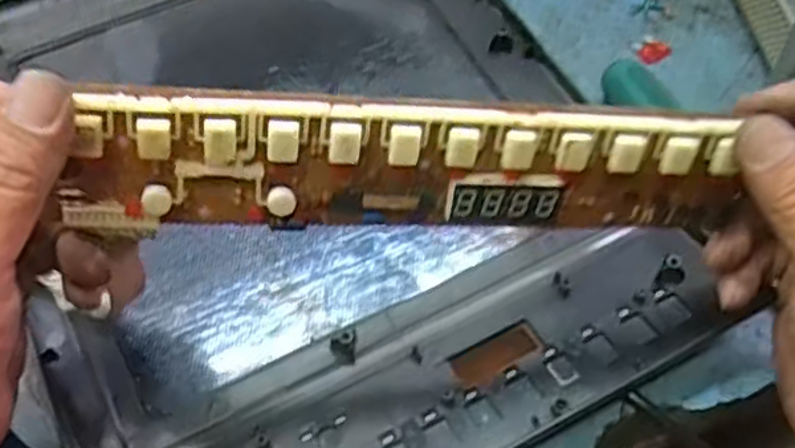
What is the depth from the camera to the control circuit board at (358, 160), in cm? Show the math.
Opposite edges: (67, 160), (743, 186)
Actual size across the view ~ 23.5 cm
Size in the image = sqrt((743 - 67)**2 + (186 - 160)**2) = 676 px
Focal length ~ 820 px
Depth = focal length * actual size / size in the image = 820 * 23.5 / 676 = 28.5 cm
